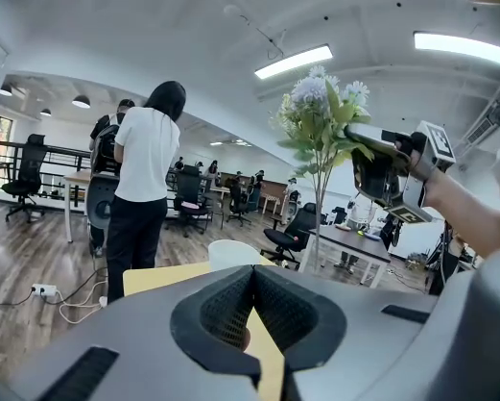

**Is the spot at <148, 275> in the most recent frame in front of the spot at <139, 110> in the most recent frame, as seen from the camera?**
yes

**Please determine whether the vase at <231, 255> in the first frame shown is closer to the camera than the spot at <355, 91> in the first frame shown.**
no

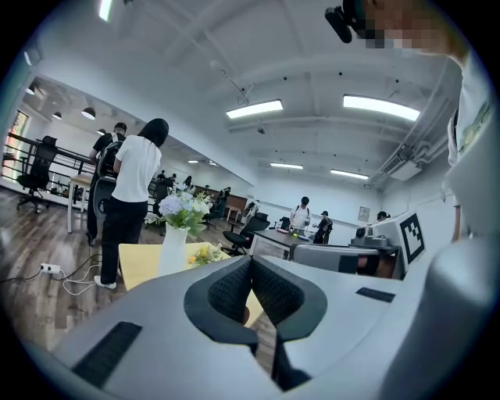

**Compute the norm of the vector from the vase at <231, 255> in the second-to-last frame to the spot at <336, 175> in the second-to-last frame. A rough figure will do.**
Just about 507 centimeters.

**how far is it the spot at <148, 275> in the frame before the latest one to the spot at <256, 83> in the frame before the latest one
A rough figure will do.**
roughly 418 centimeters

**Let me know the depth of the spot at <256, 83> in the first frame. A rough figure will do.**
The camera is 304 centimeters from the spot at <256, 83> in the first frame.

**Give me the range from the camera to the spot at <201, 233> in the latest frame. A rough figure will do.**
316 centimeters or so.

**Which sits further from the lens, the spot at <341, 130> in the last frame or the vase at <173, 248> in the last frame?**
The spot at <341, 130> in the last frame.

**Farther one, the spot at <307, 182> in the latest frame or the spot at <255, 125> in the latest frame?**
the spot at <307, 182> in the latest frame

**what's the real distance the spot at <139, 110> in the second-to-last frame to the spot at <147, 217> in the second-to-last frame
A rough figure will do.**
61 centimeters

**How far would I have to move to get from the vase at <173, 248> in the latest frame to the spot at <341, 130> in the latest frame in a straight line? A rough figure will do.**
That's roughly 452 centimeters.

